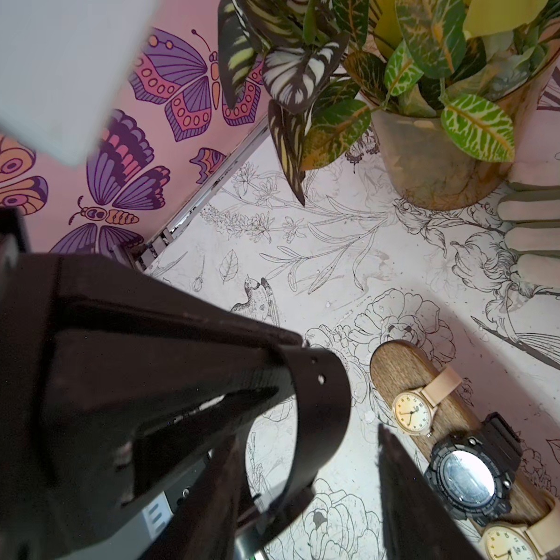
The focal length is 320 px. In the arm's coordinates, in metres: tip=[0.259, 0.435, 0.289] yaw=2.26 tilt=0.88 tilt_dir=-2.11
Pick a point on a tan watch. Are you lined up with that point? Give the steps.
Tan watch: pixel (413, 410)
Going straight down, the gripper lands at: (310, 454)
Error right in the picture ≈ 0.016 m
Error up in the picture ≈ 0.007 m
Picture right, in the arm's axes = (cos(yaw), sin(yaw)) = (cos(2.26), sin(2.26)) = (-0.636, 0.772)
Picture up, in the arm's axes = (-sin(yaw), cos(yaw)) = (-0.772, -0.636)
Move = error right × picture right + error up × picture up = 0.016 × (-0.636, 0.772) + 0.007 × (-0.772, -0.636) = (-0.016, 0.008) m
New position = tip + move = (0.259, 0.435) + (-0.016, 0.008) = (0.243, 0.443) m
Length of the move = √((-0.016)² + 0.008²) = 0.018 m
Lined up (within 0.02 m)? 0.018 < 0.02, so yes
